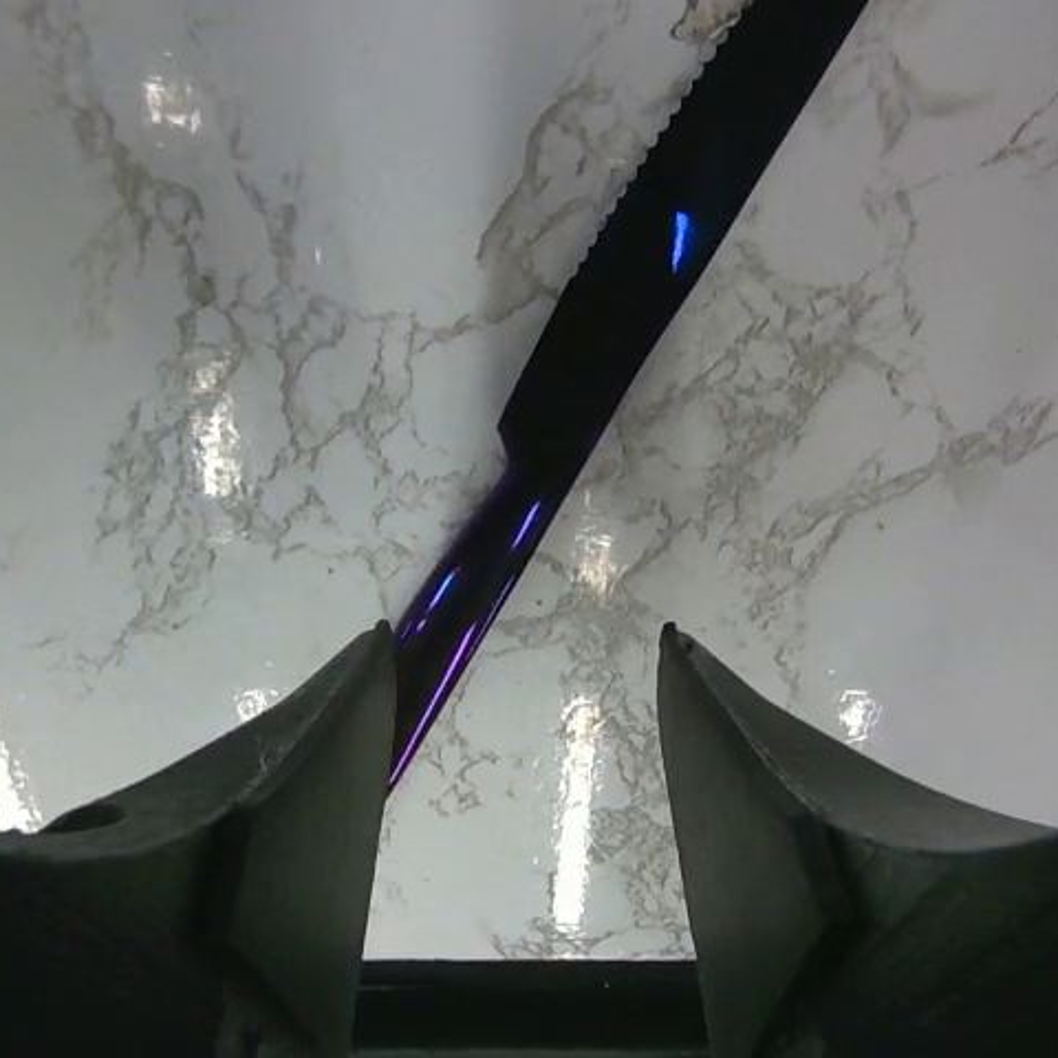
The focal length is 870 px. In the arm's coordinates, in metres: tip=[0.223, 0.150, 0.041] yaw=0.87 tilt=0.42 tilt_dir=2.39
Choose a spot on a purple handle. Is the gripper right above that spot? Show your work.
Purple handle: at (448, 616)
Where the gripper would land: (522, 563)
Gap right in the picture ≈ -0.016 m
Gap up in the picture ≈ -0.012 m
Picture right, in the arm's axes = (cos(yaw), sin(yaw)) = (cos(0.87), sin(0.87)) = (0.645, 0.764)
Picture up, in the arm's axes = (-sin(yaw), cos(yaw)) = (-0.764, 0.645)
Move = gap right × picture right + gap up × picture up = -0.016 × (0.645, 0.764) + (-0.012) × (-0.764, 0.645) = (-0.001, -0.020) m
Target = tip + move = (0.223, 0.150) + (-0.001, -0.020) = (0.222, 0.130) m
Distance to move = √((-0.001)² + (-0.020)²) = 0.02002 m
Lined up (within 0.02 m)? 0.02002 ≥ 0.02, so no
